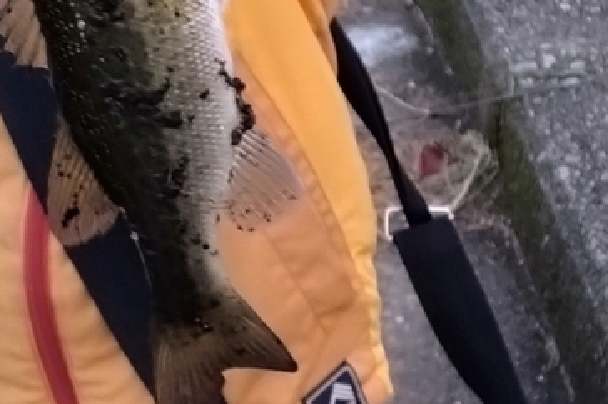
Depth of the black shoulder strap at <29, 92> from the viewer, in m? Format: JSON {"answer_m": 1.101}
How distant is the spot at pixel <303, 227> from the strap buckle at <400, 211>, in m? Format: JSON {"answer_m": 0.542}
Measure the straight-line distance from the black shoulder strap at <29, 92> to the spot at pixel <147, 77>. I need it in m. Format: JSON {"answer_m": 0.147}
please estimate depth for the strap buckle
I need it in m. Format: JSON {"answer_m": 1.635}
In terms of distance to the camera, which is greater: the spot at pixel <583, 289> or the spot at pixel <303, 227>? Format: JSON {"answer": "spot at pixel <583, 289>"}
Tell me which of the spot at pixel <147, 77> and the spot at pixel <420, 257> sits nearer to the lens. Format: JSON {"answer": "spot at pixel <147, 77>"}
